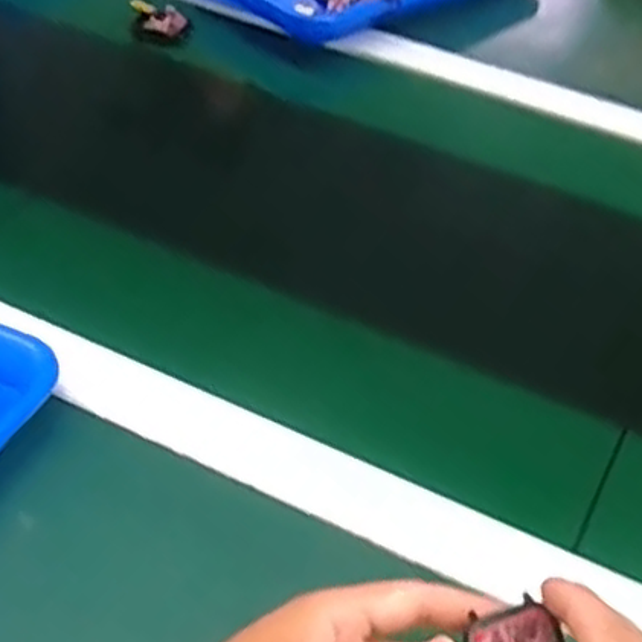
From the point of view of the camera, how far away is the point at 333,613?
1.109 feet

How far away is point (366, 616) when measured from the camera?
343 millimetres

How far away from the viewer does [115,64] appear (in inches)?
48.01

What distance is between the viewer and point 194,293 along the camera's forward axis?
61.2 centimetres

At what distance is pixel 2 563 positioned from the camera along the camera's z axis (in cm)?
42.3

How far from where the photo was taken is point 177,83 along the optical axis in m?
1.264

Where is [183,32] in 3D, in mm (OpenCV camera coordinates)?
(-111, -233, 795)

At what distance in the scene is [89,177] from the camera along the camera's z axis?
1346 mm

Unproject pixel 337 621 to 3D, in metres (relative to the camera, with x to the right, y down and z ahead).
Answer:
(0.006, 0.111, 0.337)

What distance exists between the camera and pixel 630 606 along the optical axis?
0.409 meters

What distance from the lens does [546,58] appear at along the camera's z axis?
2.756 ft

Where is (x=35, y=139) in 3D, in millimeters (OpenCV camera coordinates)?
(-377, -238, 1292)
